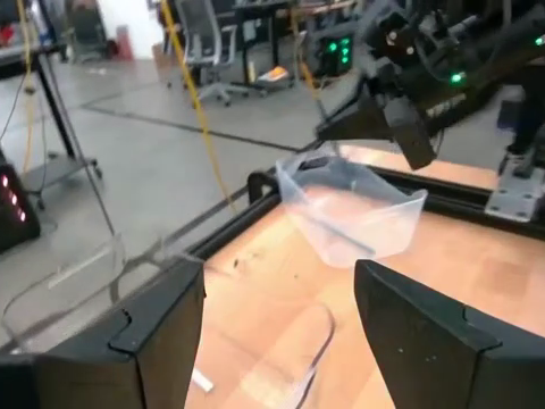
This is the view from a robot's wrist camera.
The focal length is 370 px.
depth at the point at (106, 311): 0.39 m
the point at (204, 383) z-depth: 0.34 m
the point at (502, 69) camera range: 0.31 m
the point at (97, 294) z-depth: 0.38 m
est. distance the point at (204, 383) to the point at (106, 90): 5.42 m
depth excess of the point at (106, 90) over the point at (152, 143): 1.74 m
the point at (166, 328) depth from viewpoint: 0.07 m
